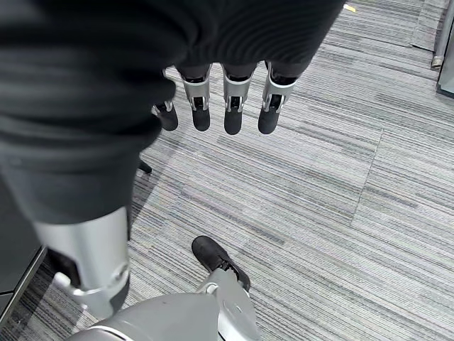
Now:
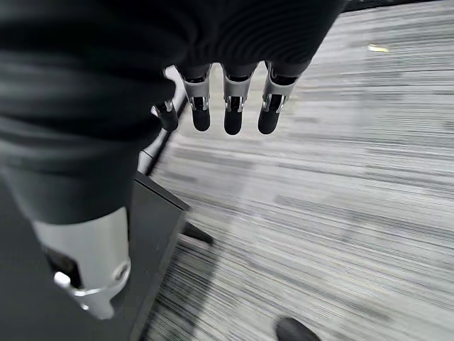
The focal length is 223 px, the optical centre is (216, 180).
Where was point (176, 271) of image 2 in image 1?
hidden
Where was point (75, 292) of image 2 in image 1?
on the gripper
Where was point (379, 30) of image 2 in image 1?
out of view
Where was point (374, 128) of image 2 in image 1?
[317, 83]
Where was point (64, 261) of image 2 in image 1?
on the gripper
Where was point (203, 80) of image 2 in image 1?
on the gripper
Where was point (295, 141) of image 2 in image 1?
hidden
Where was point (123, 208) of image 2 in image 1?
on the gripper
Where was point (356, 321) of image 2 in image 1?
[258, 242]
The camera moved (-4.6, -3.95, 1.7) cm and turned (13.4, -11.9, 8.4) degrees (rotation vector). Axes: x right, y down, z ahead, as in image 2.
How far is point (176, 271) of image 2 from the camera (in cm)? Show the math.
Match in image 1: hidden, so can't triangulate
Estimated depth ≈ 72.2 cm
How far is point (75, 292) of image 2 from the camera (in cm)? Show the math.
Match in image 1: it moves with the camera, so can't triangulate
Estimated depth ≈ 7.8 cm
